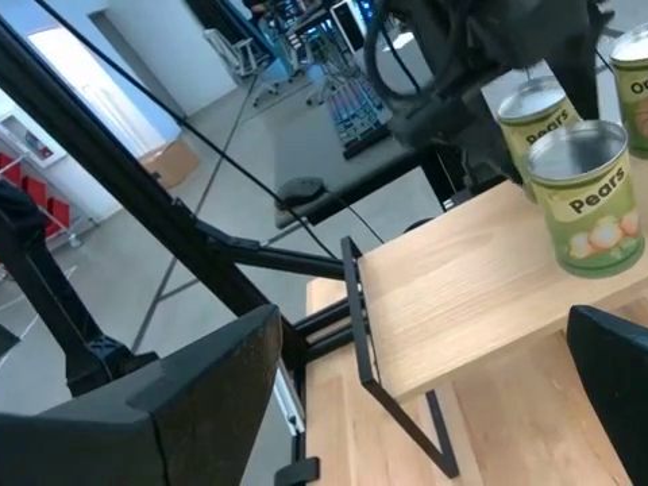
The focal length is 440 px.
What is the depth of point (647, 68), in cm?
34.8
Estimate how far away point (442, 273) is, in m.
0.423
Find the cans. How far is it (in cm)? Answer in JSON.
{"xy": [585, 196], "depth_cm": 29.1}
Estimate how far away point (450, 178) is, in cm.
83.3
